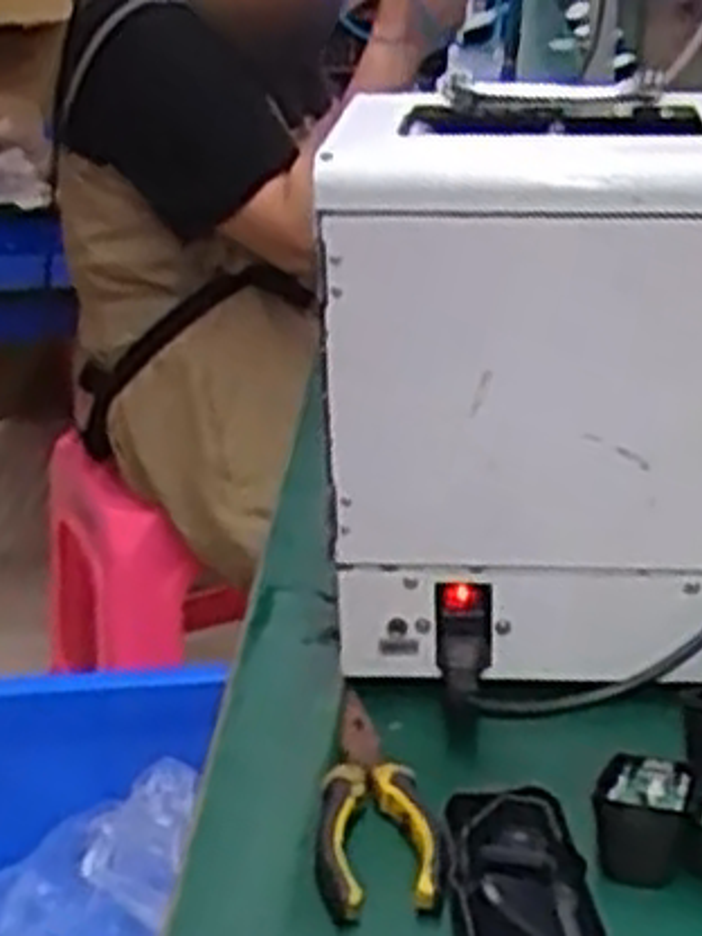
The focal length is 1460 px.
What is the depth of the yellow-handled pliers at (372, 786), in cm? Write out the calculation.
Edges: (348, 686), (348, 926)
Real span parallel to the image plane ≈ 10.8 cm
Span in pixels = 926 - 686 = 240 px
Distance = focal length × real span / span in pixels = 1460 × 10.8 / 240 = 65.7 cm
